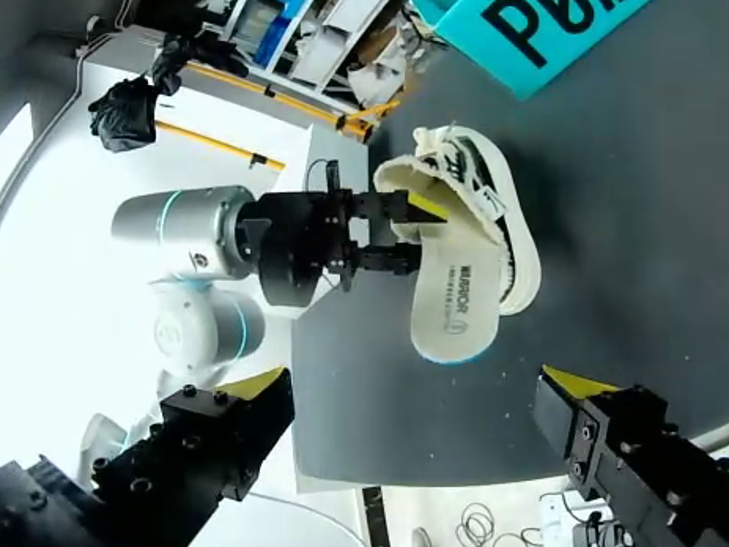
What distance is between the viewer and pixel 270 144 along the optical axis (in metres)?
2.091

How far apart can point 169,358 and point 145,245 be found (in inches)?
4.73

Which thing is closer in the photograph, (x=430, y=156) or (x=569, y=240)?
(x=569, y=240)

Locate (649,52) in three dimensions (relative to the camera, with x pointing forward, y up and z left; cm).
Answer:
(18.4, 22.5, -27.8)

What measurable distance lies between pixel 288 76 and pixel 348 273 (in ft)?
7.893

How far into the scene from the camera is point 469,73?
44.6cm

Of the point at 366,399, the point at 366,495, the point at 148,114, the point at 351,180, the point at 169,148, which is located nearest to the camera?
the point at 366,399

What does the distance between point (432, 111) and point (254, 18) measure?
2.665m

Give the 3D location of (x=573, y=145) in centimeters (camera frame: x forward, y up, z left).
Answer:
(26.9, 12.9, -20.8)

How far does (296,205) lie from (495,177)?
208 mm

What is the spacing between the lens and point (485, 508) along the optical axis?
100.2cm

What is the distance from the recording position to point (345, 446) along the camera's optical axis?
0.533m

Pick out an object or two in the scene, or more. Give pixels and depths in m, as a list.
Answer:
- shoe [454, 286]: 0.245 m

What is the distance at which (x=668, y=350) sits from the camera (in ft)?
0.533

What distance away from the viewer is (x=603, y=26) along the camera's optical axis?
219 mm

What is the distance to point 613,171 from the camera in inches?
8.96

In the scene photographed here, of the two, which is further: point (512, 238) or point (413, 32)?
point (413, 32)

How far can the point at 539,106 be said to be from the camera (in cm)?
31.5
